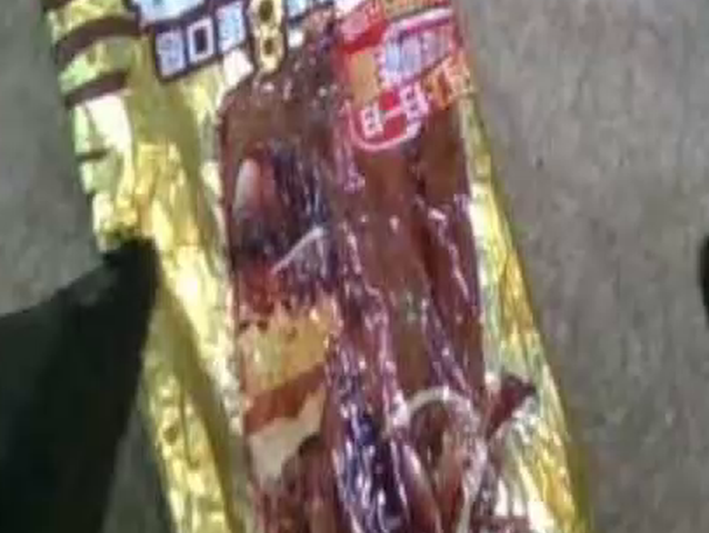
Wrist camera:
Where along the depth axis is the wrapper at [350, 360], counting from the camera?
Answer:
It's 13.5cm away.
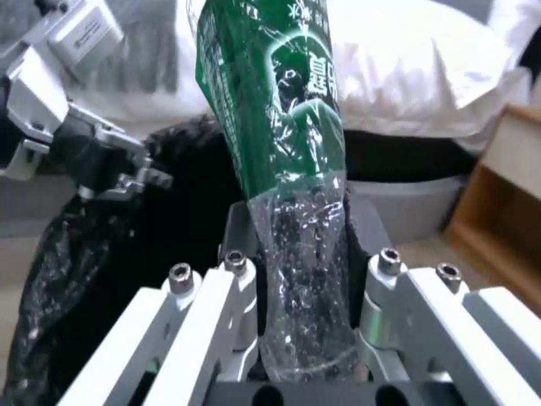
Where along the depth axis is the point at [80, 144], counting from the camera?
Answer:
It's 19.6cm away.
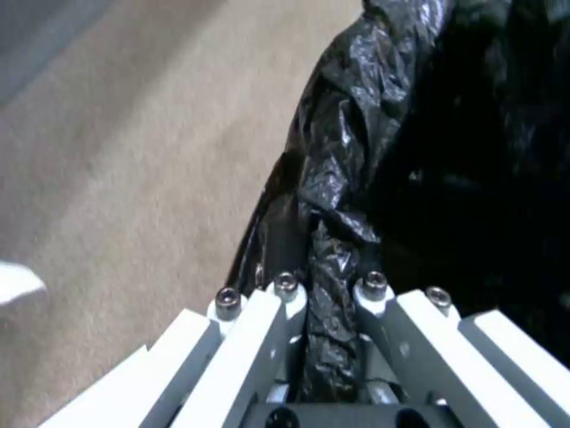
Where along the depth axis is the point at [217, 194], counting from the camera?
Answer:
It's 47.3cm away.
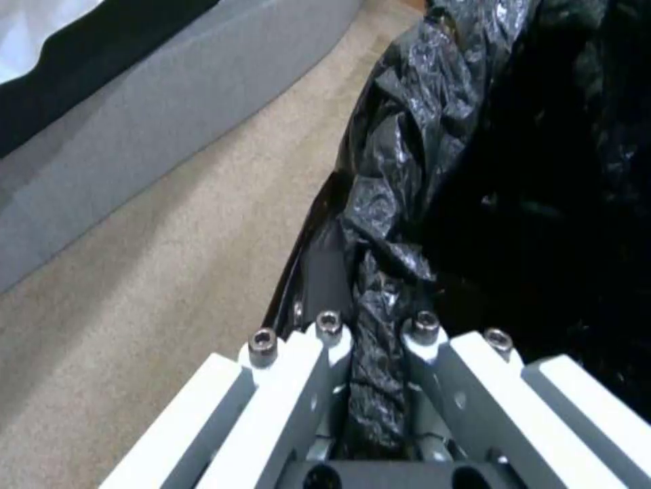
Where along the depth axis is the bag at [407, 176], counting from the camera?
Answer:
It's 13.6cm away.
